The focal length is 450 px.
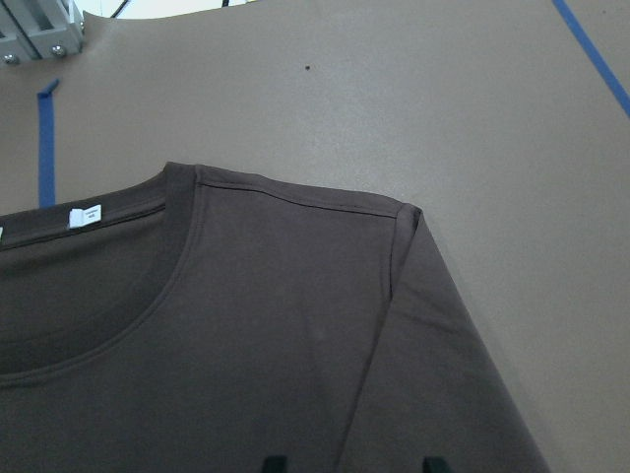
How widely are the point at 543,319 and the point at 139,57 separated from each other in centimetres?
32.7

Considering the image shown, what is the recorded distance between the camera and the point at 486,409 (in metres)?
0.238

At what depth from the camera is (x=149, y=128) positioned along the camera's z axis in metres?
0.312

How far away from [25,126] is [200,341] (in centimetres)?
19.9

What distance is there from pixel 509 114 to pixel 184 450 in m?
0.295

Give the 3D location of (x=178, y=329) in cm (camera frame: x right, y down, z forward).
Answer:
(-7.7, 5.3, 25.4)

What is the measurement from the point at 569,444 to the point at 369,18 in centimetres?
31.9

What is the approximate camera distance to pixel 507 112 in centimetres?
32.2

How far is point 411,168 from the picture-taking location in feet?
0.990

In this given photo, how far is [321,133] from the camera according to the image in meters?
0.312

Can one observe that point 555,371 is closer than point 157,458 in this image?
No

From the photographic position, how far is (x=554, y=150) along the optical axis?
0.309 meters

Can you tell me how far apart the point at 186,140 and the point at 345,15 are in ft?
0.541

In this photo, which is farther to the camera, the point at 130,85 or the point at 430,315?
the point at 130,85

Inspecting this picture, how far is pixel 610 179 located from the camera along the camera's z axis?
11.79 inches

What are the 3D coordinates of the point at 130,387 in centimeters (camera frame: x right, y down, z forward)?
(-9.8, 8.1, 24.0)

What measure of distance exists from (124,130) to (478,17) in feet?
0.934

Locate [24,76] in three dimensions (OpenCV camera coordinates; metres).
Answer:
(-0.212, -0.115, 0.328)

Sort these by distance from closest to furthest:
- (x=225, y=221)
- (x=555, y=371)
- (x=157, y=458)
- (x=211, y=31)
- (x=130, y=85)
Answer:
(x=157, y=458)
(x=555, y=371)
(x=225, y=221)
(x=130, y=85)
(x=211, y=31)

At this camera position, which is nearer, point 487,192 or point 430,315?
point 430,315

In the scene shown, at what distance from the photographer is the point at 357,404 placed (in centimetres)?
23.8

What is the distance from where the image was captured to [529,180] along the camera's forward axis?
11.74 inches

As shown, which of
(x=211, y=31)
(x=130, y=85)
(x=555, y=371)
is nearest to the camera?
(x=555, y=371)
